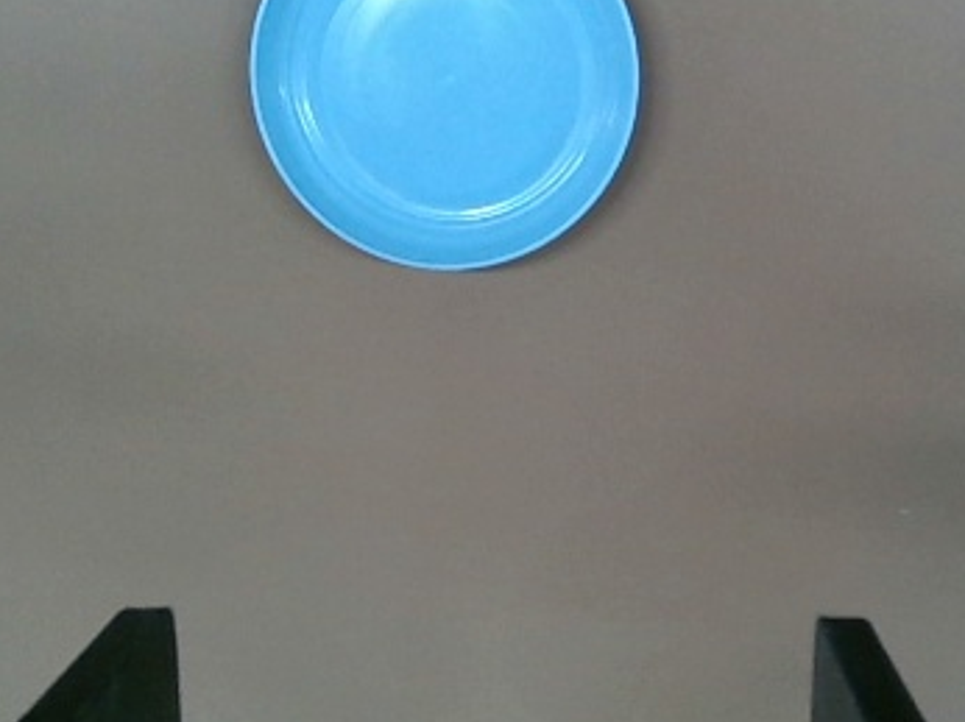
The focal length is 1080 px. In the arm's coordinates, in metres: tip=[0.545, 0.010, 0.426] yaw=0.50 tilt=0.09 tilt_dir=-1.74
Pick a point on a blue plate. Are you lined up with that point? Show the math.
Blue plate: pixel (442, 32)
Spot straight below the gripper: (589, 215)
Gap right in the picture: about -0.076 m
Gap up in the picture: about 0.095 m
Picture right, in the arm's axes = (cos(yaw), sin(yaw)) = (cos(0.50), sin(0.50)) = (0.878, 0.479)
Picture up, in the arm's axes = (-sin(yaw), cos(yaw)) = (-0.479, 0.878)
Move = gap right * picture right + gap up * picture up = -0.076 * (0.878, 0.479) + 0.095 * (-0.479, 0.878) = (-0.112, 0.047) m
New position = tip + move = (0.545, 0.010) + (-0.112, 0.047) = (0.433, 0.057) m
Length of the move = sqrt((-0.112)^2 + 0.047^2) = 0.121 m
Lined up (within 0.02 m)? 0.121 >= 0.02, so no
